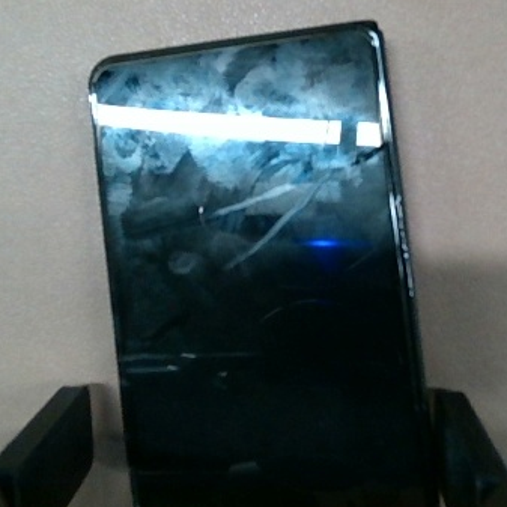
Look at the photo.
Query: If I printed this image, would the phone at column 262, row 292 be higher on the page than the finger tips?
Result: yes
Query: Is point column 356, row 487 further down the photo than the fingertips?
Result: yes
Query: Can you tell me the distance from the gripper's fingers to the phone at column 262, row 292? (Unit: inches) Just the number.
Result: 1.8
